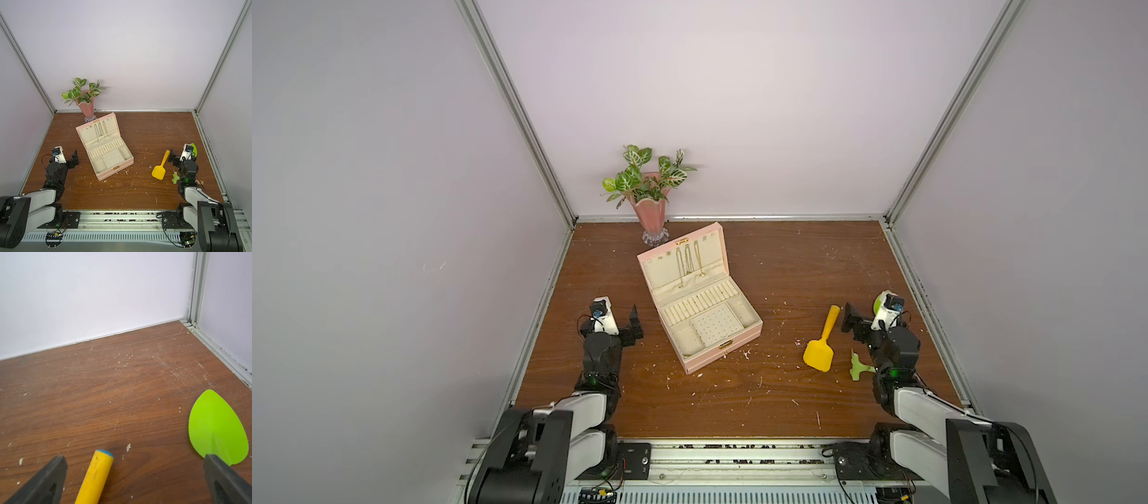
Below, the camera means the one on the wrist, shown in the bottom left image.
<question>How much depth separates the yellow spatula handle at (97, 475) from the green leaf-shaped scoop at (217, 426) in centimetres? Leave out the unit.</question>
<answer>4.2</answer>
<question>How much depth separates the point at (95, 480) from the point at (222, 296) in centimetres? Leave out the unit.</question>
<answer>20.0</answer>
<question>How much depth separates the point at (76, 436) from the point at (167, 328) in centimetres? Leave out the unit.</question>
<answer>24.7</answer>
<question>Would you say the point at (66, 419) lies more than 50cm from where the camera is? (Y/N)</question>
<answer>N.</answer>
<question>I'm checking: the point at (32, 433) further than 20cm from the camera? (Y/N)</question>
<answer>Y.</answer>
